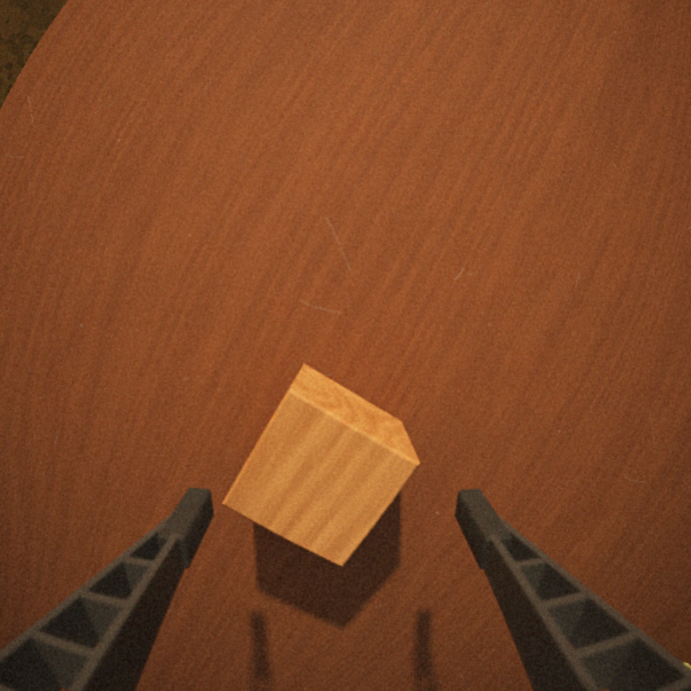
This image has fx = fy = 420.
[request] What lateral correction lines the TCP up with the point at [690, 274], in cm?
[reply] Probably 18 cm right.
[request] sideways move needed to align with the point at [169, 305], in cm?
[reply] Close to 7 cm left.
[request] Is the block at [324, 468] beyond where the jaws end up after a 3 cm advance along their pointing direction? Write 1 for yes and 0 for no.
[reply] 0
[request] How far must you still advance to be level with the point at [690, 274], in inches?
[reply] It's 2 in.
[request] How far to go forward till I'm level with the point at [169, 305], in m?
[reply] I'd say 0.06 m.
